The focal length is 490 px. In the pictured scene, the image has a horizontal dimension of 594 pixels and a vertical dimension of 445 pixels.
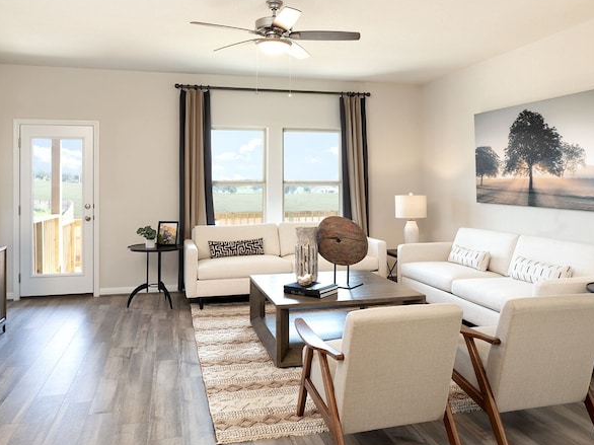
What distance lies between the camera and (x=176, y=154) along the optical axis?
19.5 ft

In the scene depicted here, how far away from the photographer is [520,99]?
4.91m

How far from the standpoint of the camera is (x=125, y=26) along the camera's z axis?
4148 millimetres

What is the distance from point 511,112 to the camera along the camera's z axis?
4.97m

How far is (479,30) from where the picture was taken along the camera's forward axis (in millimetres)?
4340

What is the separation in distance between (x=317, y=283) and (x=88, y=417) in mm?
1844

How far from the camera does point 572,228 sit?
4.37 meters

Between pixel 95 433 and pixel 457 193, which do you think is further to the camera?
pixel 457 193

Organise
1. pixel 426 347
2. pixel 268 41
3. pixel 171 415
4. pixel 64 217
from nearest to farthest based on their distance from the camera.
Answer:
pixel 426 347, pixel 171 415, pixel 268 41, pixel 64 217

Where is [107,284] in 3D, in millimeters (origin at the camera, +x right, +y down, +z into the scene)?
(-2247, 735, 5795)

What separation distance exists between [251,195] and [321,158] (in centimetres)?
106

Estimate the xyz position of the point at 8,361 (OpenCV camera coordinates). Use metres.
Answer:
(-2.08, 1.00, 3.49)

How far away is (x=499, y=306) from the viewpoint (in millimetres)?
3804

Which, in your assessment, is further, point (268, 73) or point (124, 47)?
point (268, 73)

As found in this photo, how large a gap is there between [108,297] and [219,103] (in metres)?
2.66

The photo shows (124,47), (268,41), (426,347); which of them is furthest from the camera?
(124,47)

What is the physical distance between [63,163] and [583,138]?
5.28 meters

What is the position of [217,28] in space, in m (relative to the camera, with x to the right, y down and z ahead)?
(-0.68, -1.66, 4.22)

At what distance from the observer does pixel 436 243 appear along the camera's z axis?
5.50 meters

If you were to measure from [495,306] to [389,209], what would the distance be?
2.98m

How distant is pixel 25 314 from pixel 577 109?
543 cm

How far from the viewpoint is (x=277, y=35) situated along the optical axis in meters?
3.64

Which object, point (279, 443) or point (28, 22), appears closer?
point (279, 443)
